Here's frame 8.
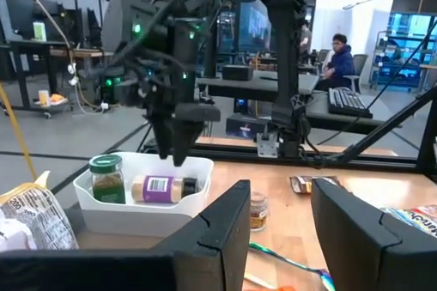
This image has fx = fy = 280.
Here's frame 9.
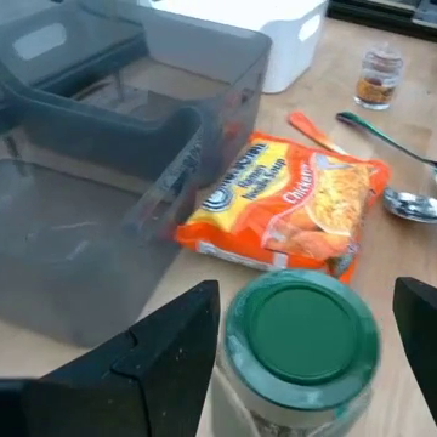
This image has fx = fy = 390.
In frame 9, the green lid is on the right.
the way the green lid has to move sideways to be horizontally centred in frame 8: right.
